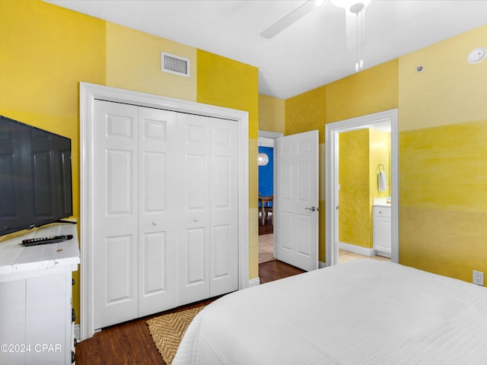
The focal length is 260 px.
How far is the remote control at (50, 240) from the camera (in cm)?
133.2
